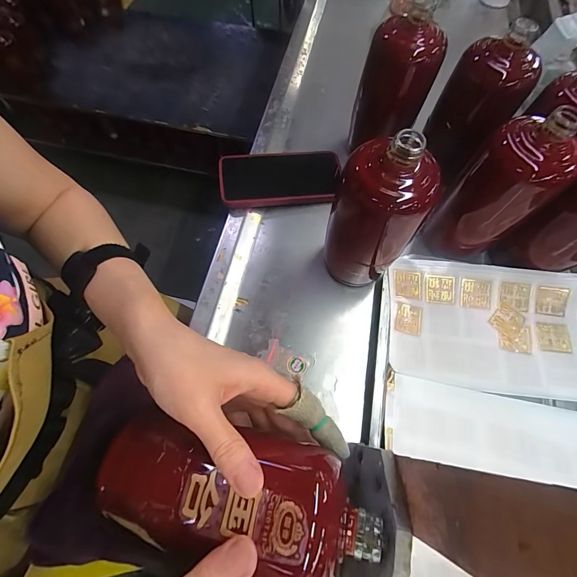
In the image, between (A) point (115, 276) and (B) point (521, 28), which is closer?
(A) point (115, 276)

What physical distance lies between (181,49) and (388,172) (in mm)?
1199

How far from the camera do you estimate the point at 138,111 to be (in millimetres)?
1051

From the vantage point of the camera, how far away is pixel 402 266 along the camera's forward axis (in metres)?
0.39

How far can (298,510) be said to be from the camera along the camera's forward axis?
19.5cm

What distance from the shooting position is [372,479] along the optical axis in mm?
283

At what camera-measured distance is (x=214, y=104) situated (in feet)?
3.50

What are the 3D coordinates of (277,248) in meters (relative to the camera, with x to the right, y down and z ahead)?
(-0.015, -0.053, 0.429)

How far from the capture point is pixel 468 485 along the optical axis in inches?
6.27

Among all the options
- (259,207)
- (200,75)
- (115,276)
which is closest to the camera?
(115,276)

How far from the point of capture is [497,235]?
1.200 ft

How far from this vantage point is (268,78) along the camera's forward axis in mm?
1056

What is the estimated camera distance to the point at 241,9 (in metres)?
1.83

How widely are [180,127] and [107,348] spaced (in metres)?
0.88

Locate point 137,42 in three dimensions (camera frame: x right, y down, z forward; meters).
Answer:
(-0.554, -0.902, 1.154)

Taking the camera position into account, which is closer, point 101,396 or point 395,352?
point 101,396

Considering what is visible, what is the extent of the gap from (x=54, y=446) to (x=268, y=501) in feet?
0.88

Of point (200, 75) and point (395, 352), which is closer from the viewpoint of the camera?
point (395, 352)

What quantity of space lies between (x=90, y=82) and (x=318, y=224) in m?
1.20

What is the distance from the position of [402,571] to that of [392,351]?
7.68 inches

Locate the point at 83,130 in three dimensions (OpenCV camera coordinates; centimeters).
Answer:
(-76.8, -59.4, 119.9)

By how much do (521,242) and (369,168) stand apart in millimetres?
231

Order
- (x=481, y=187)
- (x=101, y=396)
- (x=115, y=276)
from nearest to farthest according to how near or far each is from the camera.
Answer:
(x=115, y=276) → (x=101, y=396) → (x=481, y=187)
